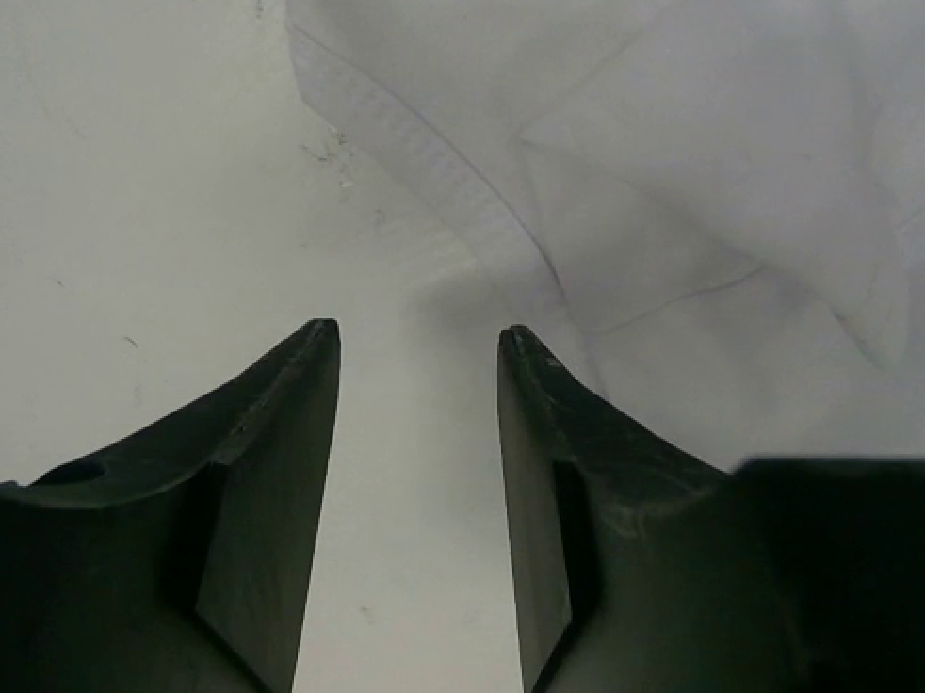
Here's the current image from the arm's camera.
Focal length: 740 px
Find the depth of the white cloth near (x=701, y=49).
6 in
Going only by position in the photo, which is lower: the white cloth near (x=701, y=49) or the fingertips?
the fingertips
